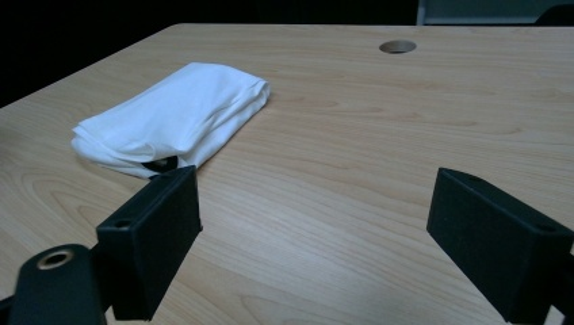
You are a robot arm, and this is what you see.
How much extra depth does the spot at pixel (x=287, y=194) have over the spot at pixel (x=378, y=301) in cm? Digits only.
7.2

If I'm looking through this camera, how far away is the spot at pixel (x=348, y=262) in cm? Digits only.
18.5

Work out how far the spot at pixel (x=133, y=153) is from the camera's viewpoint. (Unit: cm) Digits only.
26.2

